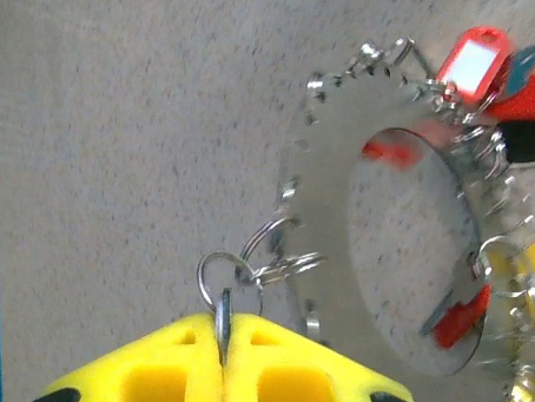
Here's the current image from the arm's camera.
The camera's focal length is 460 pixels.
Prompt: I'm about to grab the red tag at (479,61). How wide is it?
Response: ~1.0 inches

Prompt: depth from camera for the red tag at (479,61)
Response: ~8.1 inches

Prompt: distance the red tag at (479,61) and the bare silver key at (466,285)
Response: ~4.0 inches

